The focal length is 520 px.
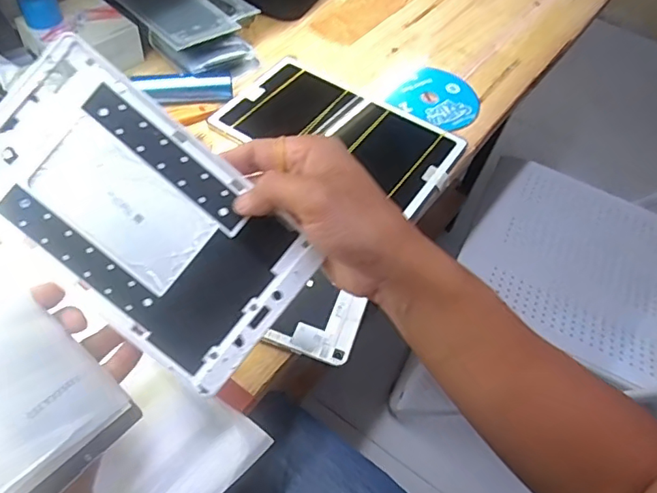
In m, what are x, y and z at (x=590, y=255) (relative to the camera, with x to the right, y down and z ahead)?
(0.416, 0.016, 0.882)

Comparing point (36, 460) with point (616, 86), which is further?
point (616, 86)

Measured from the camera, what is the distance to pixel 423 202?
0.532 metres

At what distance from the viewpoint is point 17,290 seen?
29.5cm

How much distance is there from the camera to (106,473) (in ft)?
1.124

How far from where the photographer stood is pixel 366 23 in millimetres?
725

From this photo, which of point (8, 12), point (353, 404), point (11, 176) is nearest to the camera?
point (11, 176)

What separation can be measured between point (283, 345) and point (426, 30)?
499mm

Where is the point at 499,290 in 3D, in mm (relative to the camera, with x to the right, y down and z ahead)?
(265, 70, 847)

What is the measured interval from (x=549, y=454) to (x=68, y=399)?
0.297 metres

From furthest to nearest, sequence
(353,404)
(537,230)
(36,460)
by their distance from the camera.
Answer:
(353,404) > (537,230) > (36,460)

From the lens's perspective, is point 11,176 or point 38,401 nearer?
point 38,401

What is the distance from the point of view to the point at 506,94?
0.644 m

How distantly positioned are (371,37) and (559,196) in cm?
44.8

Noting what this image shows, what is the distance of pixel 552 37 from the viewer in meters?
0.734

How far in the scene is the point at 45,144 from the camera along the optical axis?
302mm

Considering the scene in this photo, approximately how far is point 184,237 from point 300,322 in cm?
15.4

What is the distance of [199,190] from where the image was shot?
12.59 inches

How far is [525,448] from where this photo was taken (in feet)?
1.145

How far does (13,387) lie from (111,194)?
12.3 centimetres

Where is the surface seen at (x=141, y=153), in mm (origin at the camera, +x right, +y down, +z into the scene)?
(-115, -56, 313)

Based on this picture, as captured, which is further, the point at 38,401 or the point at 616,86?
the point at 616,86

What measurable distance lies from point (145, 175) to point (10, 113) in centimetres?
8.6
